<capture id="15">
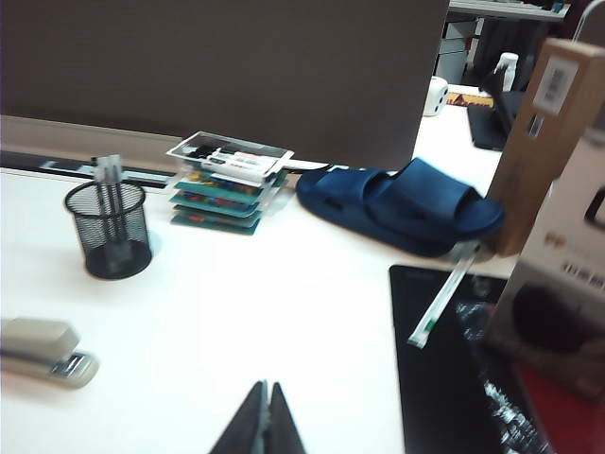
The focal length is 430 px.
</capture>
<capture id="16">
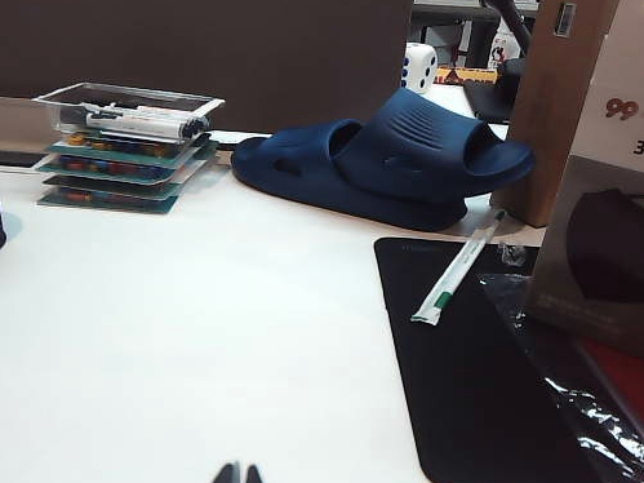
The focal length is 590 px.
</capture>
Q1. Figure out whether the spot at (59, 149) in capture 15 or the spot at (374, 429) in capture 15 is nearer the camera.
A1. the spot at (374, 429) in capture 15

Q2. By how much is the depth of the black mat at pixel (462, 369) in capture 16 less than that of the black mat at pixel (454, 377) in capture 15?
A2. 6.8 centimeters

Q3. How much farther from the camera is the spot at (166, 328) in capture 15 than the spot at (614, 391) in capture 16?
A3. 11.1 centimeters

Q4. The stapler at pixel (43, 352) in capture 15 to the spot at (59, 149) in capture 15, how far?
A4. about 54.6 centimeters

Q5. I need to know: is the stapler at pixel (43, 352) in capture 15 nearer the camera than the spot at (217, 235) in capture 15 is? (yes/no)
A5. yes

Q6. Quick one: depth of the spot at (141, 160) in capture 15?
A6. about 80.5 centimeters

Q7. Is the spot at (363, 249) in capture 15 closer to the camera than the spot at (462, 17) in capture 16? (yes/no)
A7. yes

